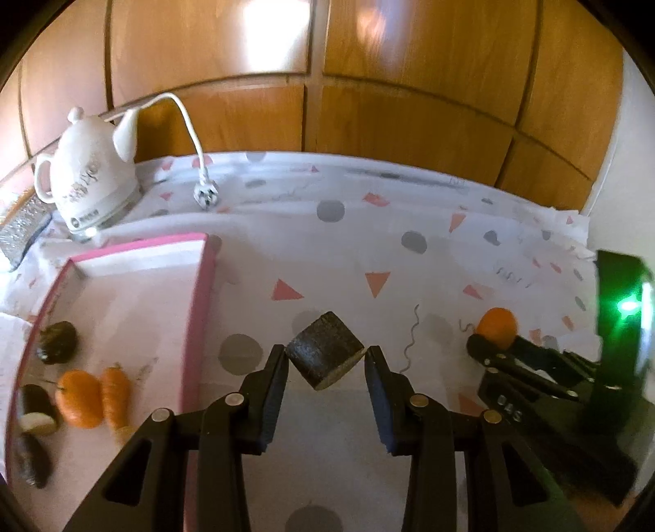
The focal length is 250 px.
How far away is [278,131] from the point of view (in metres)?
0.341

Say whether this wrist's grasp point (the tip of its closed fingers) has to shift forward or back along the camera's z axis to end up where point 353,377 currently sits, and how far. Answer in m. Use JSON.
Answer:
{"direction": "forward", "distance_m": 0.026}

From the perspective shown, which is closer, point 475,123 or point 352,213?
point 352,213

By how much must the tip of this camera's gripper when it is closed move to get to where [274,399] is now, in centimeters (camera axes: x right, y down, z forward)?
(-1.9, 0.9, -4.2)

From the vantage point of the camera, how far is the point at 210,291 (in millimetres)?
189

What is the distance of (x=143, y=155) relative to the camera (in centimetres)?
32.9

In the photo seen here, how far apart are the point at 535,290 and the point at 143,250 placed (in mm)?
444

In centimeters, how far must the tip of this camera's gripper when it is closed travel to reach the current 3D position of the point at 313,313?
6.1

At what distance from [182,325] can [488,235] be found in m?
0.373

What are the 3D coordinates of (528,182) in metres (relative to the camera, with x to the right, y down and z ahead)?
(0.443, -0.223, 0.378)

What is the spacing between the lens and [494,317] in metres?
0.171

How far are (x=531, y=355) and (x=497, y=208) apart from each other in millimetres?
326

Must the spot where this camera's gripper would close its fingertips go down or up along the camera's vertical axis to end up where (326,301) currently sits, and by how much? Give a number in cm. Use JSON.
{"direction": "up", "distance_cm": 2.2}

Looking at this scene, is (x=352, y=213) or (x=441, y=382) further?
(x=352, y=213)

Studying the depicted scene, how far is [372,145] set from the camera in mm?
362

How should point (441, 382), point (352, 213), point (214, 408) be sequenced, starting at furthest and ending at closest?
point (352, 213) → point (441, 382) → point (214, 408)

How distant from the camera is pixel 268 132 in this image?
13.46 inches

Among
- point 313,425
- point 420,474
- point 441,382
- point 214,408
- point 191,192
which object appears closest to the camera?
point 420,474

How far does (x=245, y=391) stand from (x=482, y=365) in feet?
0.601

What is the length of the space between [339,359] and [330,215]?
0.653 feet

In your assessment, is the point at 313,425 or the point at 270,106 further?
the point at 270,106

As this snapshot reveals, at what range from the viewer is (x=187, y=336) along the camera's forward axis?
12.7cm

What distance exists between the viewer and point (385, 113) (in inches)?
12.69

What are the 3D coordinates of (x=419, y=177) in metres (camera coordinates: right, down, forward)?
(0.160, -0.182, 0.377)

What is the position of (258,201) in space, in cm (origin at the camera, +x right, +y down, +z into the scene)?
(-8.1, -10.2, 28.9)

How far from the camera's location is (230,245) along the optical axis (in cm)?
22.7

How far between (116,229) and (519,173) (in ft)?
2.291
